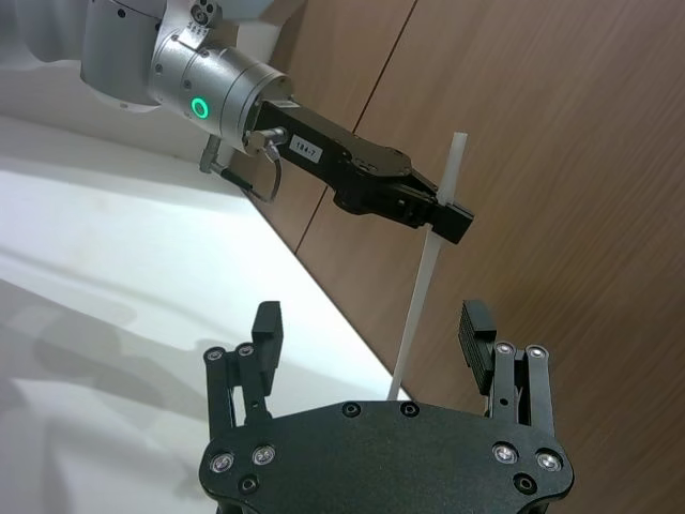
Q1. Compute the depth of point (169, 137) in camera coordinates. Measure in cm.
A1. ~117.9 cm

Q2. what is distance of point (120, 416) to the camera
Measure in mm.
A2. ~359 mm

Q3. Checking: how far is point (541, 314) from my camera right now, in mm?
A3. ~514 mm

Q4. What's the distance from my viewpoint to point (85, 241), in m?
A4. ~0.574 m

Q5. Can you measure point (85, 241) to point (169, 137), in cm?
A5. ~69.5 cm

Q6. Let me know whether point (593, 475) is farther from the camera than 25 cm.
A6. yes

